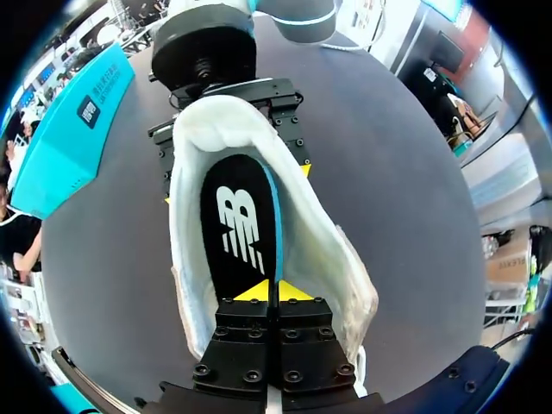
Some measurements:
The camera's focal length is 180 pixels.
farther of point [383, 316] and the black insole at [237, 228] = Point [383, 316]
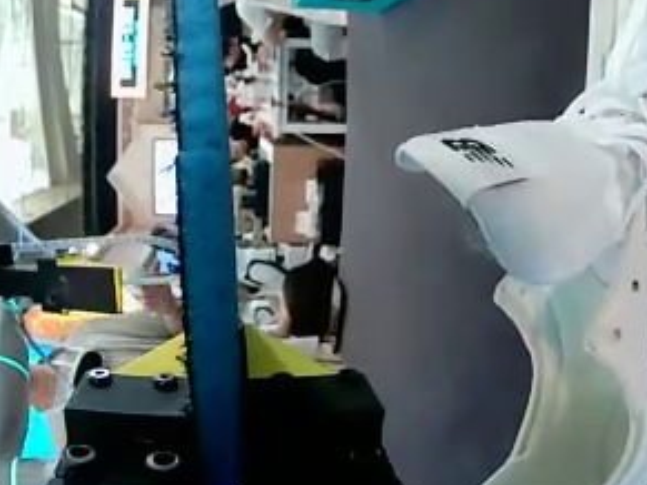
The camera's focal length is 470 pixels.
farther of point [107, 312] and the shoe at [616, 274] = Point [107, 312]
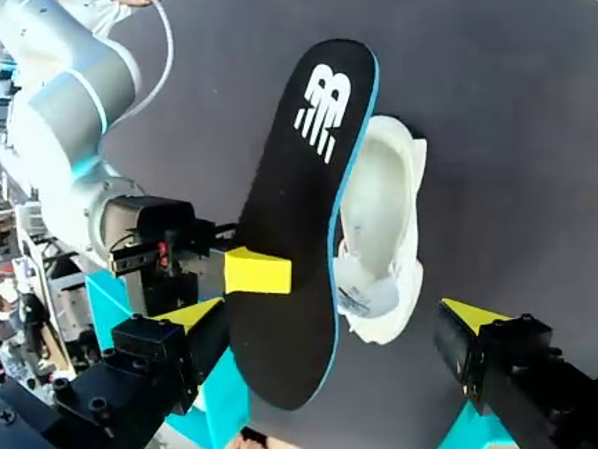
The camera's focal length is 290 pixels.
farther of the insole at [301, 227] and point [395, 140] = Point [395, 140]
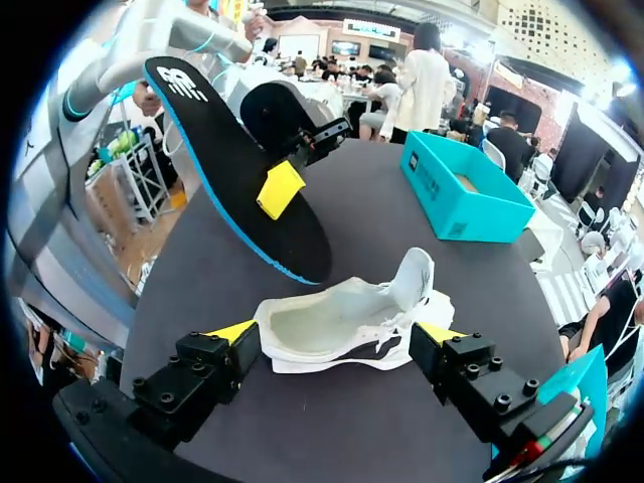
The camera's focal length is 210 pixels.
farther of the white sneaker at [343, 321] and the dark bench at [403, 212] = The dark bench
